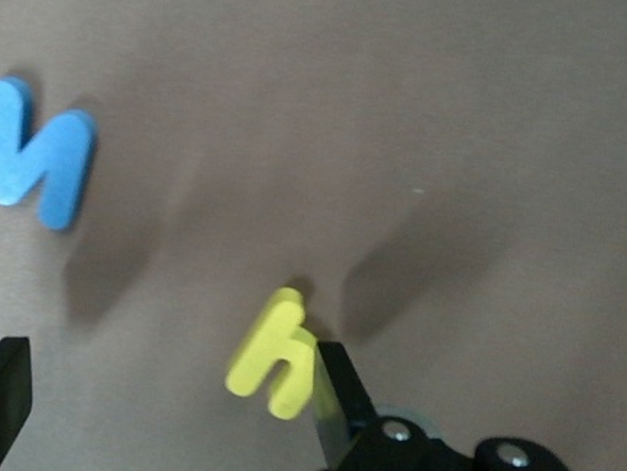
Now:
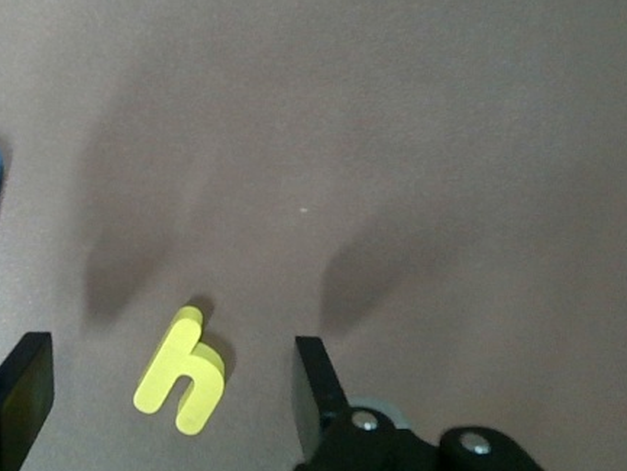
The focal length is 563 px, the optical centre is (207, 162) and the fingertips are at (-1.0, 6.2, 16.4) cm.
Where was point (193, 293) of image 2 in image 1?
[291, 274]
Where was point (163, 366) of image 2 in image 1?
[259, 348]
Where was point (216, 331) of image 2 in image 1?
[316, 314]
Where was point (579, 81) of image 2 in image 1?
out of view
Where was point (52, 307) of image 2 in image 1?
[145, 283]
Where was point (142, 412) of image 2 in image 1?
[236, 394]
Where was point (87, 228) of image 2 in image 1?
[182, 202]
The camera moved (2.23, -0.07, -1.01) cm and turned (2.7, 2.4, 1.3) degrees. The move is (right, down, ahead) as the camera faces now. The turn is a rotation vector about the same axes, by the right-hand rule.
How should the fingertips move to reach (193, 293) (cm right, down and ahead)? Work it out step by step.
In image 1: (291, 274)
Lens distortion: small
Without the rotation = (291, 274) rotated by (-2.7, -2.4, -1.3) degrees = (271, 299)
Disparity in x = 271 - 193 = 78 px
Pixels from centre = 271 - 207 = 64 px
Depth = (focal length * move right - pixels from centre * move ahead) / disparity = (563 * 2.23 - 64 * (-1.01)) / 78 = (1255.49 - (-64.64)) / 78 = 1320.13 / 78 = 16.9 cm
Right of the camera = (x - centre x) * depth / focal length = (193 - 207) * 16.9 / 563 = -0.4 cm
Down from the camera = (y - centre y) * depth / focal length = (293 - 162) * 16.9 / 563 = 3.9 cm
From the fingertips = (right, down, depth) - fingertips = (-0.4, 3.9, 16.9) - (-1.0, 6.2, 16.4) = (0.6, -2.3, 0.5) cm
Would closing now pinch that exact spot? no
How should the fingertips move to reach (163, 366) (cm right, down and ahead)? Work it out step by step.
In image 1: (259, 348)
Lens distortion: small
Without the rotation = (259, 348) rotated by (-2.7, -2.4, -1.3) degrees = (241, 376)
Disparity in x = 241 - 163 = 78 px
Pixels from centre = 241 - 207 = 34 px
Depth = (focal length * move right - pixels from centre * move ahead) / disparity = (563 * 2.23 - 34 * (-1.01)) / 78 = (1255.49 - (-34.34)) / 78 = 1289.83 / 78 = 16.5 cm
Right of the camera = (x - centre x) * depth / focal length = (163 - 207) * 16.5 / 563 = -1.3 cm
Down from the camera = (y - centre y) * depth / focal length = (366 - 162) * 16.5 / 563 = 6.0 cm
From the fingertips = (right, down, depth) - fingertips = (-1.3, 6.0, 16.5) - (-1.0, 6.2, 16.4) = (-0.3, -0.2, 0.1) cm
Would closing now pinch that exact spot? yes
